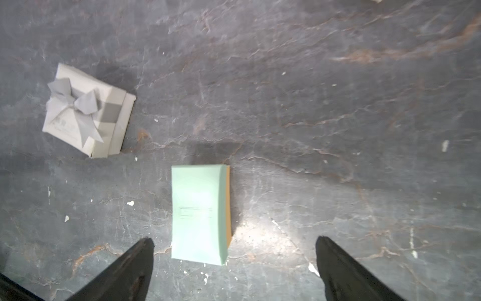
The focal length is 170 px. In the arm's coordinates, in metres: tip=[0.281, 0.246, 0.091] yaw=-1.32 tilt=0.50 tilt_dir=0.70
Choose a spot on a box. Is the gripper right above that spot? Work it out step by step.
Box: at (199, 213)
Going straight down, the gripper lands at: (255, 200)
Offset right in the picture: about -0.045 m
Offset up in the picture: about -0.004 m
Picture right, in the arm's axes = (cos(yaw), sin(yaw)) = (cos(-1.32), sin(-1.32)) = (0.248, -0.969)
Picture up, in the arm's axes = (-sin(yaw), cos(yaw)) = (0.969, 0.248)
Move = offset right * picture right + offset up * picture up = -0.045 * (0.248, -0.969) + (-0.004) * (0.969, 0.248) = (-0.015, 0.043) m
Goal = tip + move = (0.281, 0.246) + (-0.015, 0.043) = (0.266, 0.289) m
Length of the move = sqrt((-0.015)^2 + 0.043^2) = 0.046 m
Lined up (within 0.02 m)? 0.046 >= 0.02, so no
